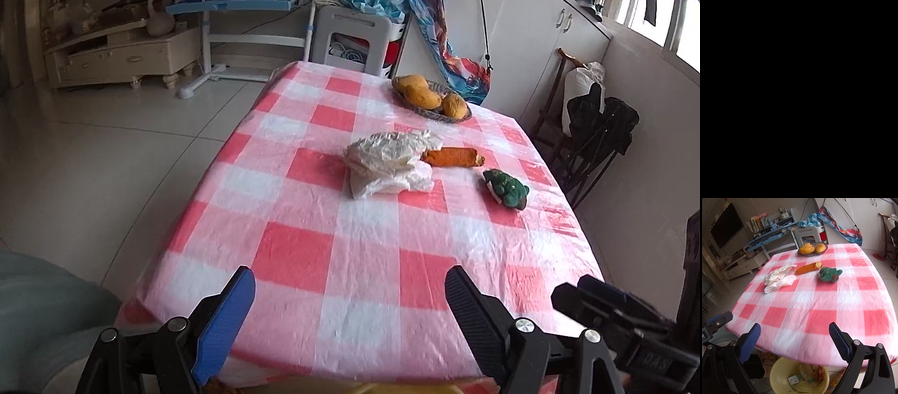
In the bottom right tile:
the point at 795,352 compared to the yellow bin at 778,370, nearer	the point at 795,352
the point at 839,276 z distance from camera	24 cm
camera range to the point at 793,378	30 cm
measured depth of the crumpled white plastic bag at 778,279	27 cm
